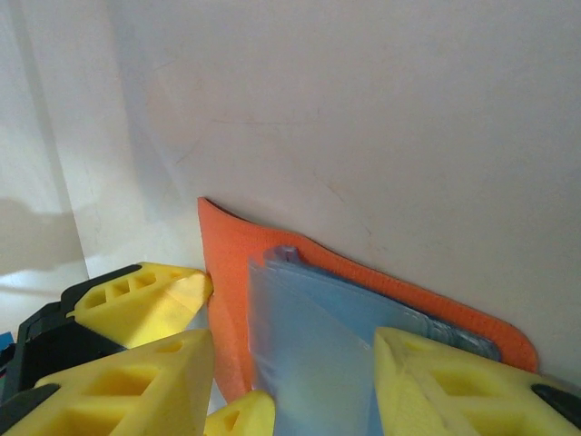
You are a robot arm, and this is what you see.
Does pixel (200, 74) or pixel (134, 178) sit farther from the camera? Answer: pixel (134, 178)
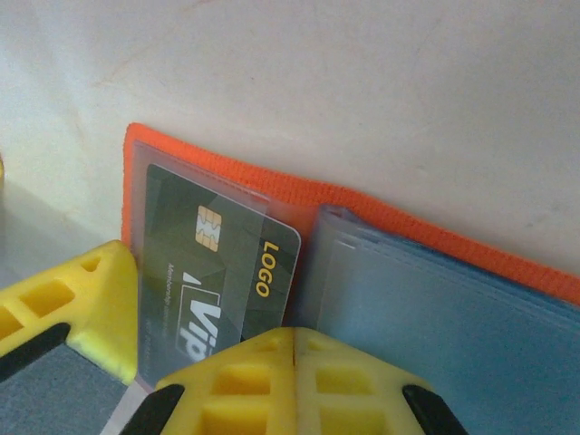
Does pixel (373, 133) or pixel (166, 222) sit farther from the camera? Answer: pixel (166, 222)
